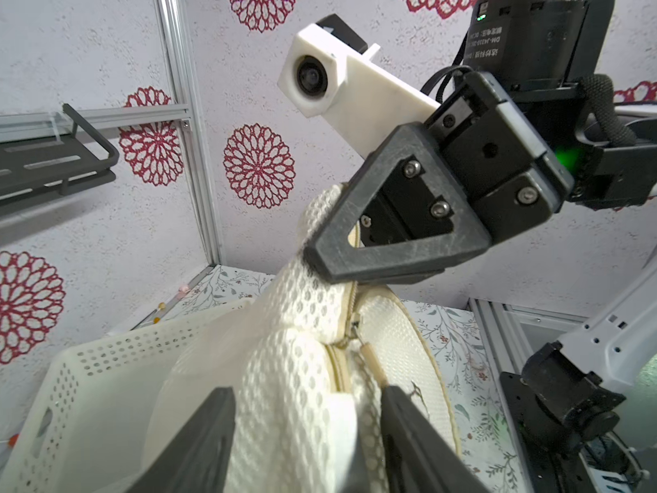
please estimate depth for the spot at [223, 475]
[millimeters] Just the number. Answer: 80
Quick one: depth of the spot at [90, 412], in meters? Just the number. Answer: 0.420
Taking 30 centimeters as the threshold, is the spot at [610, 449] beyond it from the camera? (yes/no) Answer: Yes
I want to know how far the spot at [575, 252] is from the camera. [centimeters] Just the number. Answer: 62.4
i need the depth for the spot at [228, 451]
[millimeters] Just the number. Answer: 82
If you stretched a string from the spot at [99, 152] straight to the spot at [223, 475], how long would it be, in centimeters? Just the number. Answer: 58.3
